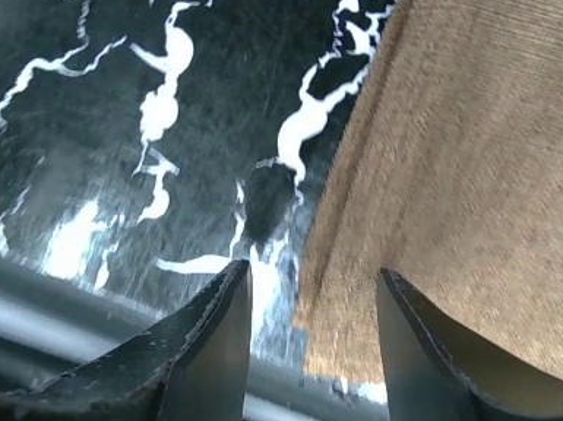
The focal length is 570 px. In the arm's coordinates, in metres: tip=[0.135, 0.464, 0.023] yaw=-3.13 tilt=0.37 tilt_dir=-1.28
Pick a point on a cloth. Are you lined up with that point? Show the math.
Cloth: pixel (559, 152)
Spot straight below the gripper: (312, 263)
Offset right in the picture ~ 0.059 m
Offset up in the picture ~ 0.035 m
Picture right, in the arm's axes = (cos(yaw), sin(yaw)) = (cos(-3.13), sin(-3.13)) = (-1.000, -0.012)
Picture up, in the arm's axes = (-sin(yaw), cos(yaw)) = (0.012, -1.000)
Move = offset right * picture right + offset up * picture up = 0.059 * (-1.000, -0.012) + 0.035 * (0.012, -1.000) = (-0.059, -0.036) m
Target = tip + move = (0.135, 0.464) + (-0.059, -0.036) = (0.076, 0.428) m
Distance to move = sqrt((-0.059)**2 + (-0.036)**2) = 0.069 m
Lined up (within 0.02 m)? 0.069 >= 0.02, so no
